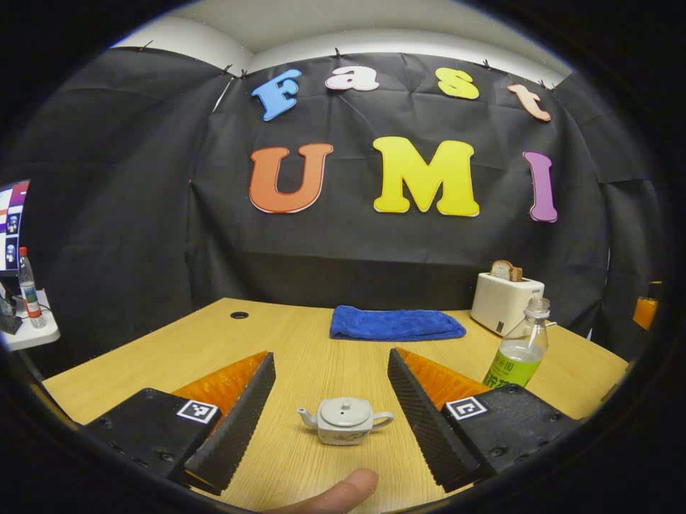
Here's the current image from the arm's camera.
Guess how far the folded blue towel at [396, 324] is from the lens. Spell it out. Fifty-four centimetres.
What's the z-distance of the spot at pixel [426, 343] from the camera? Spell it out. Forty-six centimetres.
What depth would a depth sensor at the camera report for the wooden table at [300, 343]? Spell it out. Forty-five centimetres.
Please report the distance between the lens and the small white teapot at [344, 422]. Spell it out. Sixteen centimetres.
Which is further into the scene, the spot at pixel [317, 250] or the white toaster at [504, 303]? The spot at pixel [317, 250].
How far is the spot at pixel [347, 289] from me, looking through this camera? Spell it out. Sixty-nine centimetres.
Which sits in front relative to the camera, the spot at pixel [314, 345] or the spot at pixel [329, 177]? The spot at pixel [314, 345].
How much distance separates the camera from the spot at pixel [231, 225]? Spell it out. Seventy-four centimetres.
